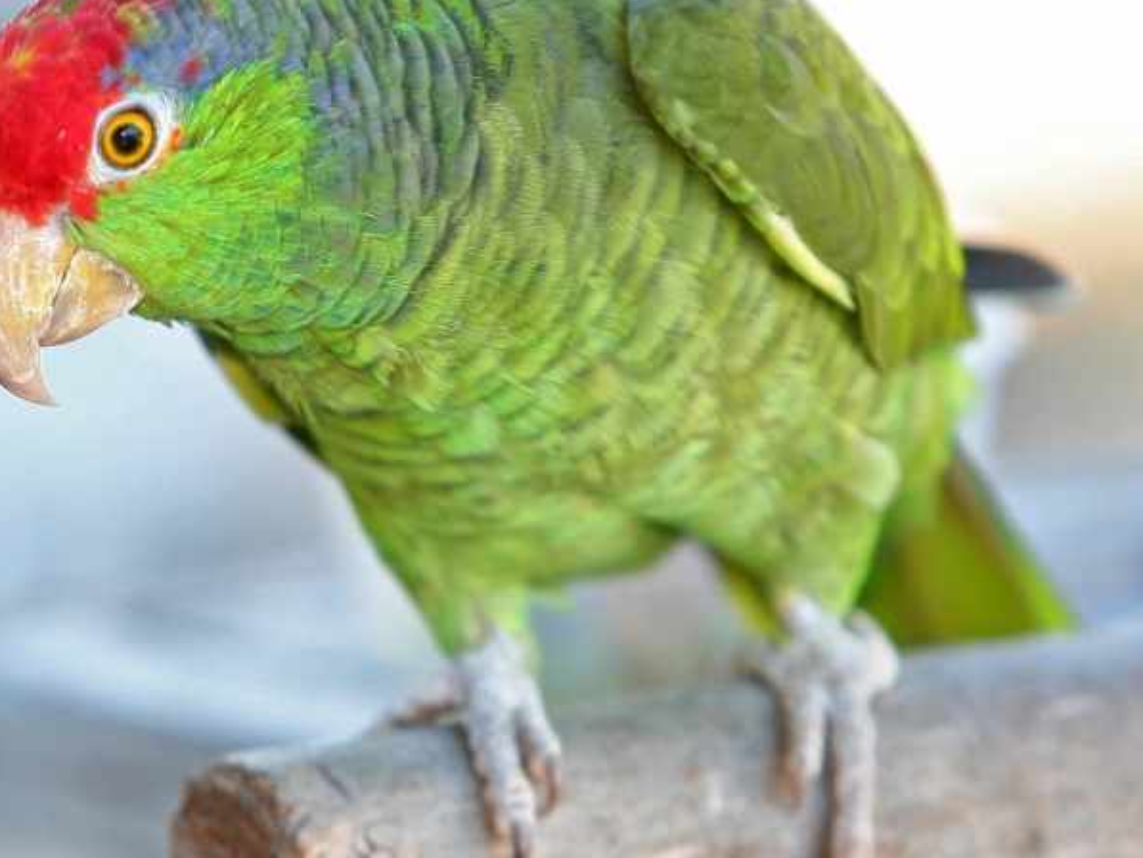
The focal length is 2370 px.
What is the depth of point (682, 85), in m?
0.390
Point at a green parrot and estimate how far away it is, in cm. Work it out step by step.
Pixel: (519, 293)
Edge pixels: (22, 18), (1063, 608)
Span in the image = sqrt((1063 - 22)^2 + (608 - 18)^2) = 1197 px
True span: about 20.0 cm
Distance from the camera = focal length * true span / span in the image = 2370 * 20.0 / 1197 = 39.6 cm
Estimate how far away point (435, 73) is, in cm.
37.4
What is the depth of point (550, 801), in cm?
39.8
